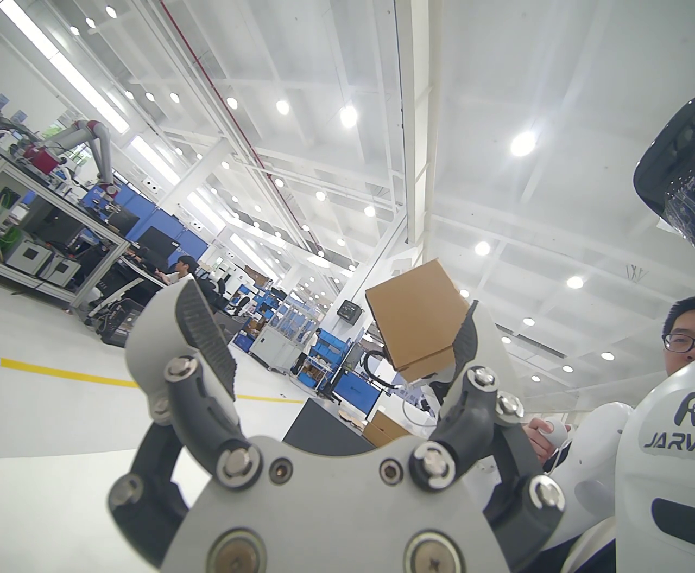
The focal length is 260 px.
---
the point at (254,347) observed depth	21.1 feet.
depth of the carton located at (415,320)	0.7 feet.
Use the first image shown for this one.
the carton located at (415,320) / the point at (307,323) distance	21.4 feet.
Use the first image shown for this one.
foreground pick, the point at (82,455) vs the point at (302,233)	The point at (82,455).
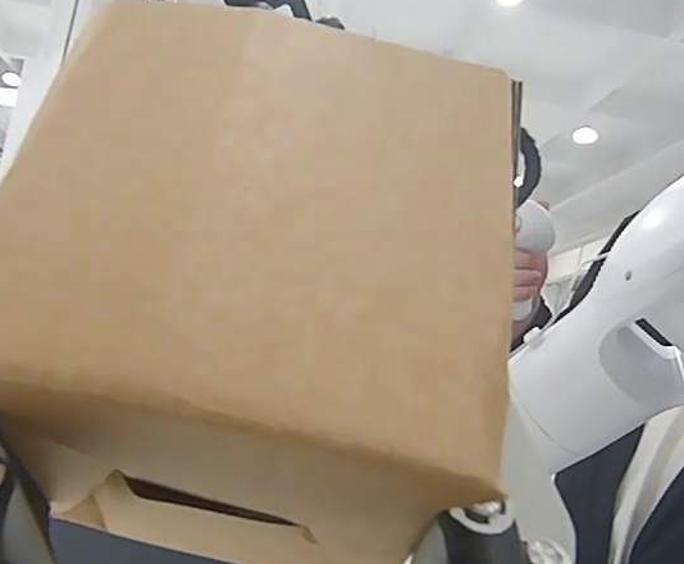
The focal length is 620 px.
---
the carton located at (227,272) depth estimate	0.3 feet.
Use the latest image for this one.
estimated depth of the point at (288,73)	0.4 feet.
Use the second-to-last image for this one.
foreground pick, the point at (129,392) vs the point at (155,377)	The point at (155,377).
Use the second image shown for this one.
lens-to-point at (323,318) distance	0.3 feet.
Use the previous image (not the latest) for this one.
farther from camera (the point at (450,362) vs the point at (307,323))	The point at (307,323).
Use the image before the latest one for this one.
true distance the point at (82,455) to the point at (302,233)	24.1 feet.
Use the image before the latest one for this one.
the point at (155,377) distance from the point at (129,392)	8.5 feet.
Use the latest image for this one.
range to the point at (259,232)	0.3 feet.
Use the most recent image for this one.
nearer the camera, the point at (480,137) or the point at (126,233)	The point at (126,233).
